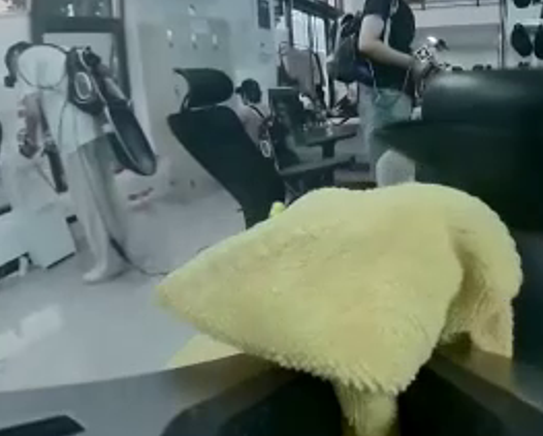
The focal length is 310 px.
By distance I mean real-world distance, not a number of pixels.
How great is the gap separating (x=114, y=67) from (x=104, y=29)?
393 millimetres

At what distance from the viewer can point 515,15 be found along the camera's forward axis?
5.069ft

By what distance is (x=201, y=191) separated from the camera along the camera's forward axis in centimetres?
345.2

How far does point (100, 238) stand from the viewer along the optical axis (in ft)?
6.447

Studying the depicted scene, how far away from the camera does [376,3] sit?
1323 mm

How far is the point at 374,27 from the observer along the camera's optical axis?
1.337m

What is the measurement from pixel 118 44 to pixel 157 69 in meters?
0.638

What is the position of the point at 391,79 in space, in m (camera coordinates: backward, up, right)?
(-1.437, 0.720, 0.590)

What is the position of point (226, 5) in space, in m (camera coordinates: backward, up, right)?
(-3.738, 2.746, -0.756)

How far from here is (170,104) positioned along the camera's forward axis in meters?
3.064

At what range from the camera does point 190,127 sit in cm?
121.0

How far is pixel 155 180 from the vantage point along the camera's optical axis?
3241 millimetres

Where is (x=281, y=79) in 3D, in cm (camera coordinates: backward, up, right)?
(-495.3, 226.2, 8.5)

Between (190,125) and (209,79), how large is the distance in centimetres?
22.1

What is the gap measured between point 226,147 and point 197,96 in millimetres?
243

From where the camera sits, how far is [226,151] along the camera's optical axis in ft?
4.343

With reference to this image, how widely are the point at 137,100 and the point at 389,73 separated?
9.159ft
